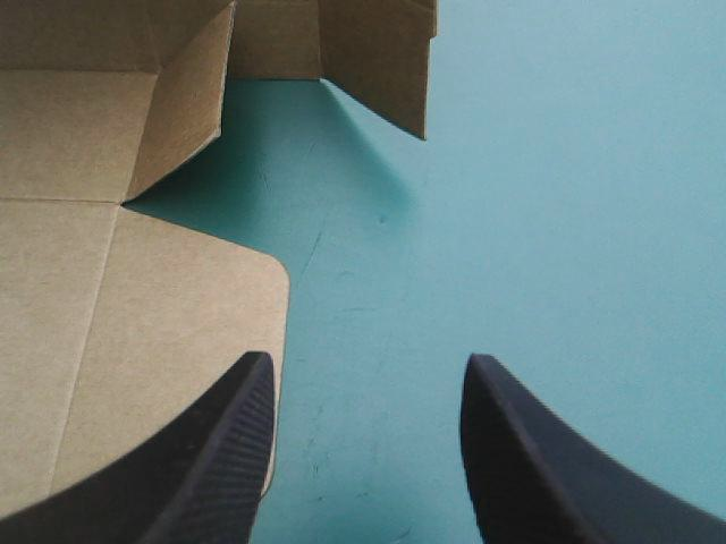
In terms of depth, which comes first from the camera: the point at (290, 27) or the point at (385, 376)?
The point at (385, 376)

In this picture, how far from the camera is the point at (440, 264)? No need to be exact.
Approx. 30 centimeters

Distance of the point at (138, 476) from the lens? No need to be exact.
Approx. 7 centimeters

